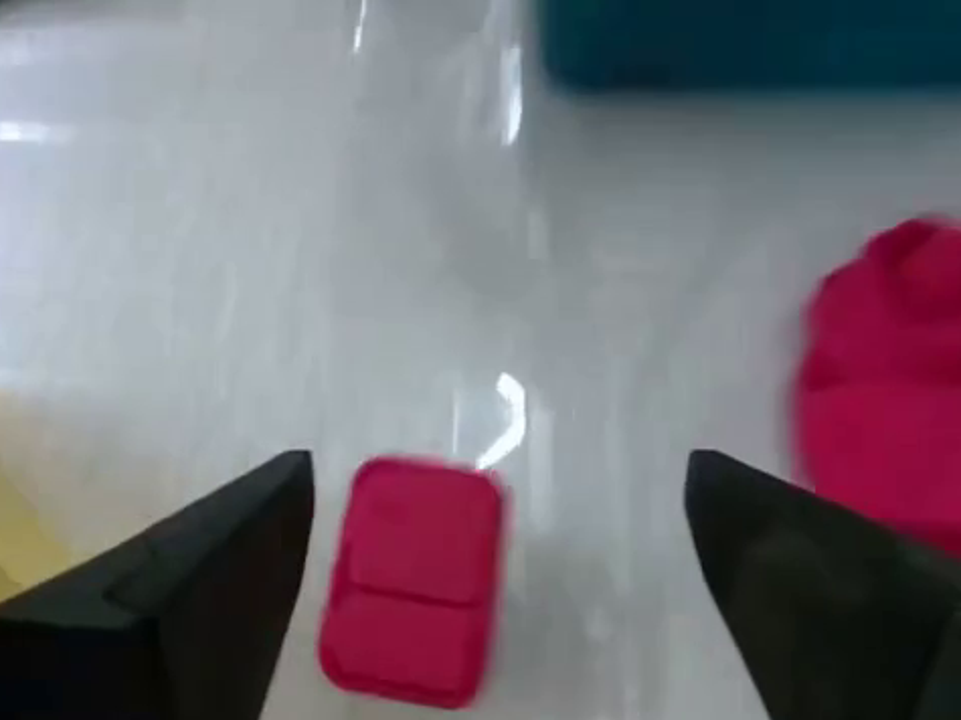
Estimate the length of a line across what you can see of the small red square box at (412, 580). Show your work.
True size ≈ 4.7 cm
Endpoints: (334, 566), (496, 595)
Size in the image = √((496 − 334)² + (595 − 566)²) = 165 px
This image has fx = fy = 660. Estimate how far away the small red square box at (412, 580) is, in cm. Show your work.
Depth = focal length × true size ÷ size in the image = 660 × 4.7 ÷ 165 = 18.8 cm
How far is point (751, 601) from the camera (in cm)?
8.7
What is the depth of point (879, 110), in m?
0.34
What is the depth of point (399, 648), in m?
0.18
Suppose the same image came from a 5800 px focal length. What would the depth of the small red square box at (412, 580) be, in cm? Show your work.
Depth = focal length × true size ÷ size in the image = 5800 × 4.7 ÷ 165 = 165.2 cm
